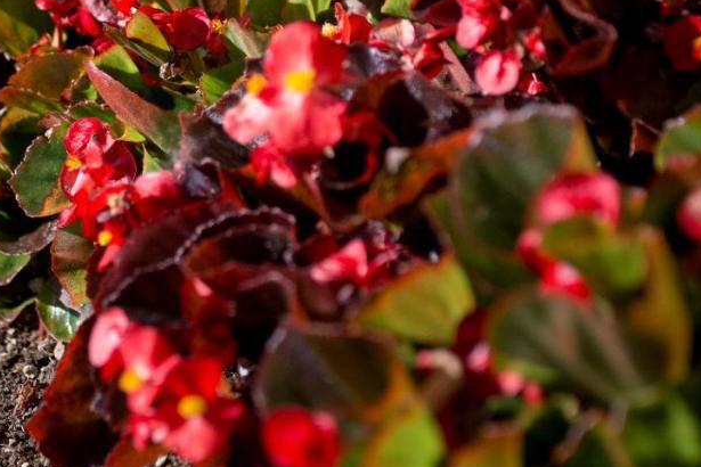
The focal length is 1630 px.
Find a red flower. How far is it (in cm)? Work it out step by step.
Location: (293, 93)
Edges: (271, 144), (320, 31)
Apparent span = √((320 − 271)² + (144 − 31)²) = 123 px
Physical span ≈ 3.6 cm
Distance from the camera = focal length × physical span / apparent span = 1630 × 3.6 / 123 = 47.7 cm
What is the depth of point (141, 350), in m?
0.472
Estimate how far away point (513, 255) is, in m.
0.448
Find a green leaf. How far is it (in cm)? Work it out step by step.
Location: (507, 182)
Edges: (459, 257), (559, 106)
Apparent span = √((559 − 459)² + (257 − 106)²) = 181 px
Physical span ≈ 5.1 cm
Distance from the camera = focal length × physical span / apparent span = 1630 × 5.1 / 181 = 45.9 cm
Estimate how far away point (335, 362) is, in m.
0.447
